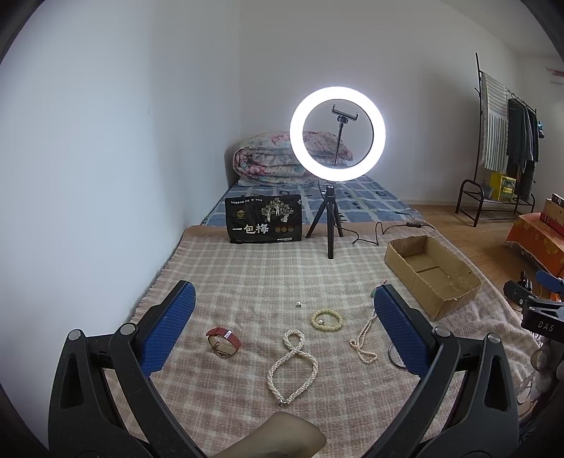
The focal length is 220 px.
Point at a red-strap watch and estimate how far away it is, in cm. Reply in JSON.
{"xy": [223, 340], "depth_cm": 30.9}
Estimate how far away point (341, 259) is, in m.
0.589
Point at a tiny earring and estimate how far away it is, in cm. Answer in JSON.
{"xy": [299, 304], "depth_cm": 43.4}
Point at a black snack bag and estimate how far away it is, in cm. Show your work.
Location: (263, 218)
Endpoints: (225, 220), (302, 218)
Apparent span = sqrt((302 - 225)^2 + (220 - 218)^2) = 77 px
Real span: about 23.5 cm
Distance = focal length * real span / apparent span = 220 * 23.5 / 77 = 67.1 cm
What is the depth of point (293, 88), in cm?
148.0
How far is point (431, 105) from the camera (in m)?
1.444
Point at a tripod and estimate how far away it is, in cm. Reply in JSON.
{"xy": [331, 220], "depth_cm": 60.7}
